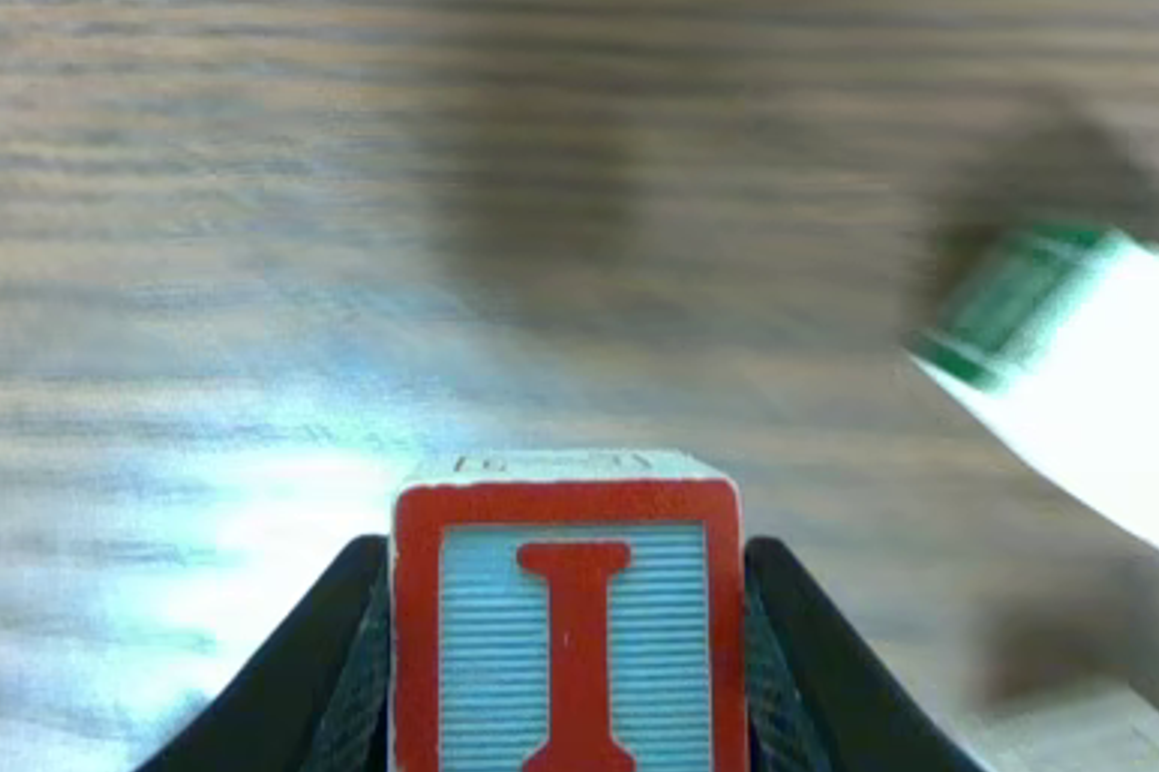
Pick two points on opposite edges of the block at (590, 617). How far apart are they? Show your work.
Actual span: about 2.9 cm
Edges: (394, 617), (743, 617)
Span in pixels = 743 - 394 = 349 px
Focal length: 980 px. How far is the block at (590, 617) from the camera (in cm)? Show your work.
Distance from the camera = focal length * actual span / span in pixels = 980 * 2.9 / 349 = 8.1 cm
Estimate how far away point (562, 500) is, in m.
0.08
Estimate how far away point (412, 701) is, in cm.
7.7
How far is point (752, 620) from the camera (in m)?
0.08
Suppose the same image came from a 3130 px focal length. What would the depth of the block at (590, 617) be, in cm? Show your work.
Distance from the camera = focal length * actual span / span in pixels = 3130 * 2.9 / 349 = 26.0 cm
